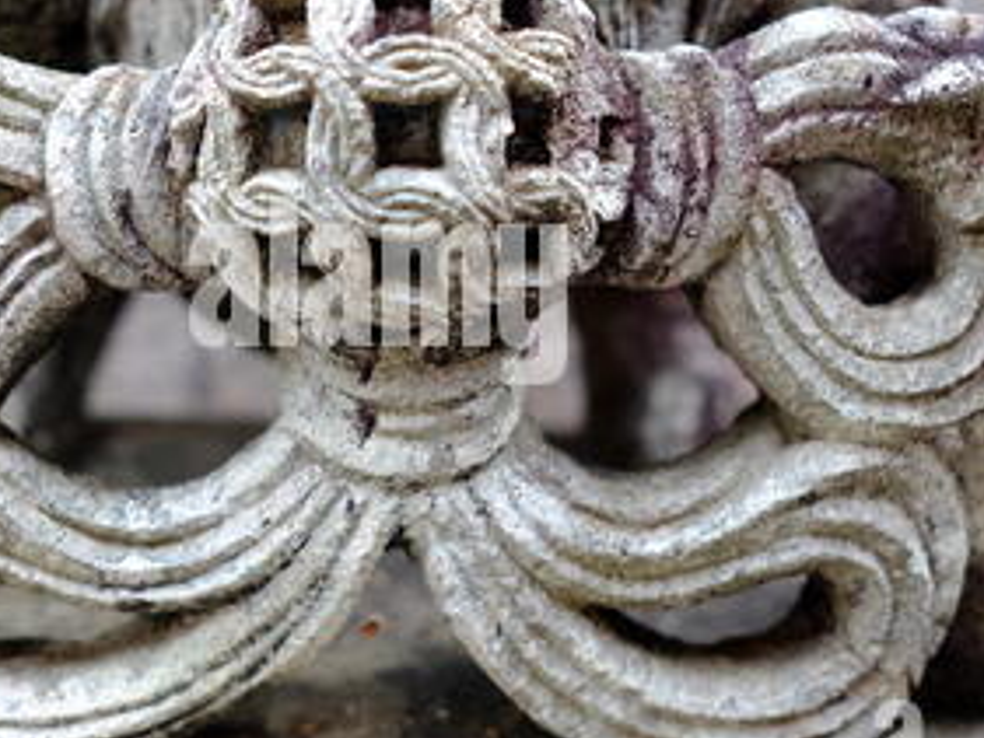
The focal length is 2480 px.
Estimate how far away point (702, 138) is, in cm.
70.8
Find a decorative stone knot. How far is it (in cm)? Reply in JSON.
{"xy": [404, 96], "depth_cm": 64.7}
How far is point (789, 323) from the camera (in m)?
0.725
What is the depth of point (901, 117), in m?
0.713
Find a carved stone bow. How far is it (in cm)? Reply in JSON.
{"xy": [372, 435], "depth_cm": 72.3}
